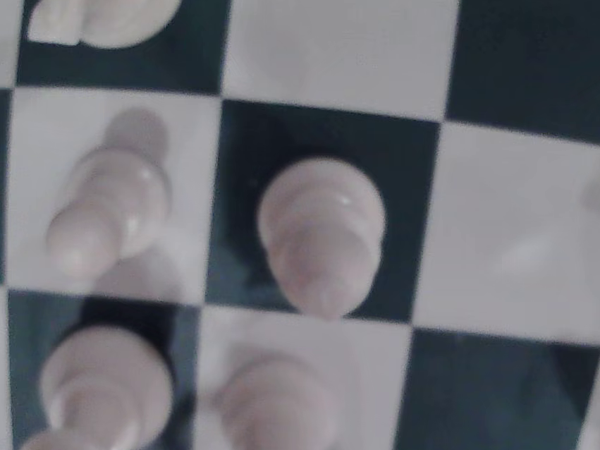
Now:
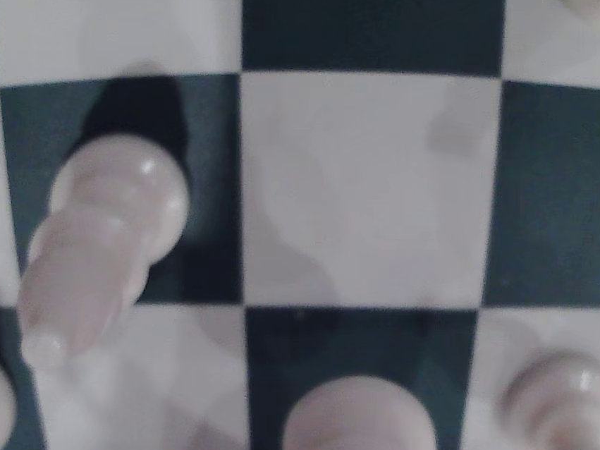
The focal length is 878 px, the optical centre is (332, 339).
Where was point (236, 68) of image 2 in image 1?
[439, 118]
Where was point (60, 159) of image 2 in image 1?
[270, 172]
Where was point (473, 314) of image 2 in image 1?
[599, 350]
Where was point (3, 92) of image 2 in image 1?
[226, 103]
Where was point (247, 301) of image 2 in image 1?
[415, 322]
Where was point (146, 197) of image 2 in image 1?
[358, 212]
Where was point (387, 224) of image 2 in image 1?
[541, 266]
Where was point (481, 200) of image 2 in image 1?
out of view
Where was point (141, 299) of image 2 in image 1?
hidden
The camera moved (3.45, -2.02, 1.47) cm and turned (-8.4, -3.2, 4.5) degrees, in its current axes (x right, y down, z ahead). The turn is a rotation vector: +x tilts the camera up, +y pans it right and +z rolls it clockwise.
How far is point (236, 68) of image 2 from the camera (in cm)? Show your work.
Match in image 1: (439, 118)
Lens distortion: too large to triangulate
Estimated depth ≈ 11.5 cm
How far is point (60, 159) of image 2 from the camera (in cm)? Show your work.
Match in image 1: (270, 172)
Lens distortion: too large to triangulate
Estimated depth ≈ 12.0 cm
